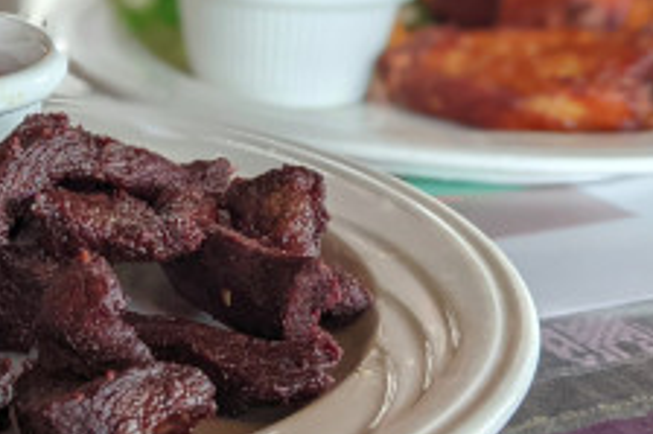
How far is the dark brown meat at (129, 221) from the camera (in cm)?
40.4
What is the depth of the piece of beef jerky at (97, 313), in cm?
37.1
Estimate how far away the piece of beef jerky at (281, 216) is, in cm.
41.7
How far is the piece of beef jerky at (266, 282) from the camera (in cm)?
39.8
